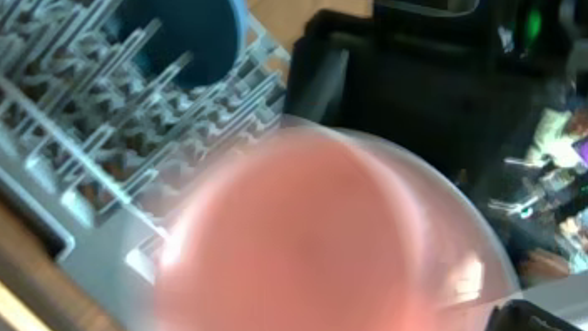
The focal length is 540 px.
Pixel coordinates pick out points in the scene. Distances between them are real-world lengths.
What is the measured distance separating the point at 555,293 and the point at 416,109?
333mm

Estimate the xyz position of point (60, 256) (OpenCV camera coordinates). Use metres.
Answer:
(-0.196, 0.076, 0.440)

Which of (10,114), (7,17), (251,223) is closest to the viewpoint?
(251,223)

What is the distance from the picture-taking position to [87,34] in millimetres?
603

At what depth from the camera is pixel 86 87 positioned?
0.562m

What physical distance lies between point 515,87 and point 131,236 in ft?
1.038

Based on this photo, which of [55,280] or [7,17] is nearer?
[55,280]

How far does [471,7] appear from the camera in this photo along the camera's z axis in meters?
0.193

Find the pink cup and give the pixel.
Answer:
(318, 278)

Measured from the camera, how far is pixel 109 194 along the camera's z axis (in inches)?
16.42

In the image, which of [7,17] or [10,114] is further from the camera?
[7,17]

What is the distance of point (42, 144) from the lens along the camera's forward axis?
0.403 m

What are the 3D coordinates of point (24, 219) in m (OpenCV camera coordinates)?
(-0.231, 0.047, 0.444)

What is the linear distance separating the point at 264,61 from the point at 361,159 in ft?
2.402

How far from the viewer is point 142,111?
621 millimetres

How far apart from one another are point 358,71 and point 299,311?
0.404ft

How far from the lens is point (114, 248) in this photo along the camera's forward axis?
0.430 metres

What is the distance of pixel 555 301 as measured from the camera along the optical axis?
18.52 inches
